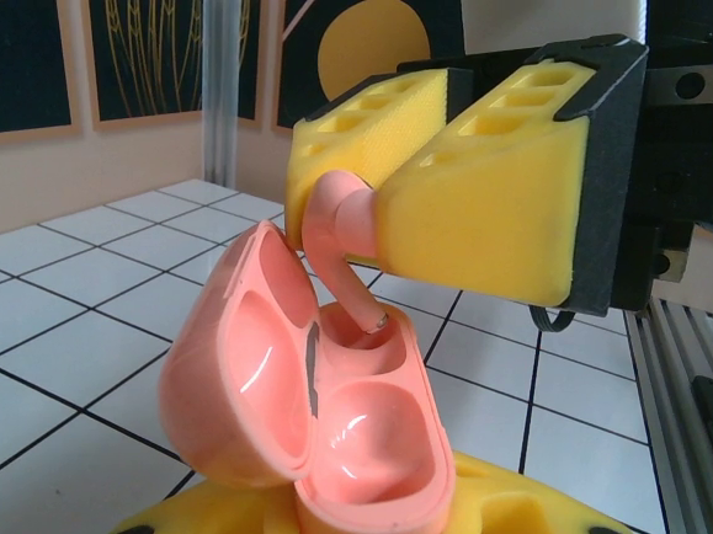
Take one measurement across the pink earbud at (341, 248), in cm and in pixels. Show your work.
True size ≈ 2.8 cm
Edge pixels: (334, 171), (347, 312)
Size in the image = sqrt((347 - 334)^2 + (312 - 171)^2) = 142 px
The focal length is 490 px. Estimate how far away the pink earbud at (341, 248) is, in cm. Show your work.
Distance from the camera = focal length * true size / size in the image = 490 * 2.8 / 142 = 9.7 cm
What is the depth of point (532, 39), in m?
0.147
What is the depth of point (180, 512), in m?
0.068
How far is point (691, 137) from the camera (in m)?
0.121
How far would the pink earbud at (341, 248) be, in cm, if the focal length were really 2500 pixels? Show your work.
Distance from the camera = focal length * true size / size in the image = 2500 * 2.8 / 142 = 49.3 cm
